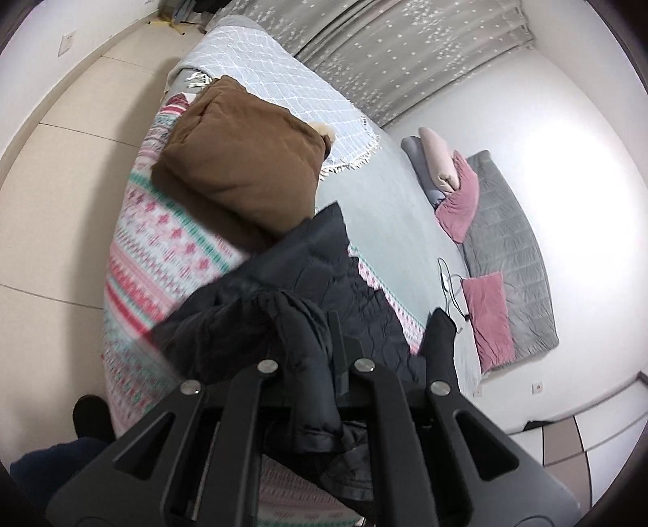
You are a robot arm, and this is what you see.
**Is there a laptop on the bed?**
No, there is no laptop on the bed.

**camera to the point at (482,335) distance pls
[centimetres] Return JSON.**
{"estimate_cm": 131.5}

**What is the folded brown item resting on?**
It is resting on the bed, on top of the patterned covers.

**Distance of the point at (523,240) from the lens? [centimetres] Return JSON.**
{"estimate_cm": 142.9}

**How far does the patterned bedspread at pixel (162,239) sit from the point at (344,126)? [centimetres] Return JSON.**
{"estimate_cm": 90.0}

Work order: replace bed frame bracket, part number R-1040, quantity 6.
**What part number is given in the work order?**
R-1040

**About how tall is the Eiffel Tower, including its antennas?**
The Eiffel Tower is about 330 metres tall.

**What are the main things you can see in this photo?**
A bed with patterned covers, a folded brown blanket, a black puffy jacket, pillows, a cable, a curtain and a tiled floor are in view.

